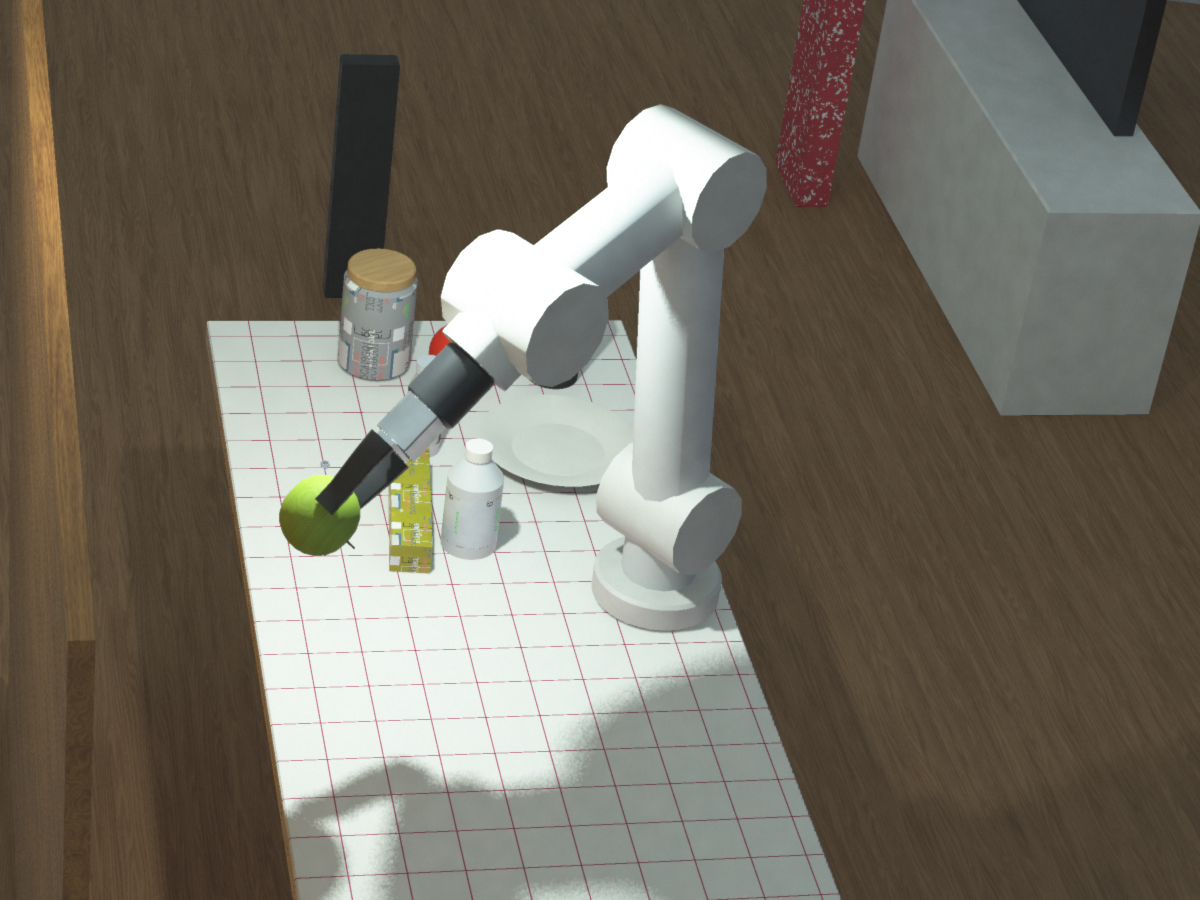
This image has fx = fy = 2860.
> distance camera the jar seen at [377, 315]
341 cm
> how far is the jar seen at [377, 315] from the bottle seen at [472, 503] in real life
37 cm
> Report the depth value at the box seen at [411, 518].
317 cm
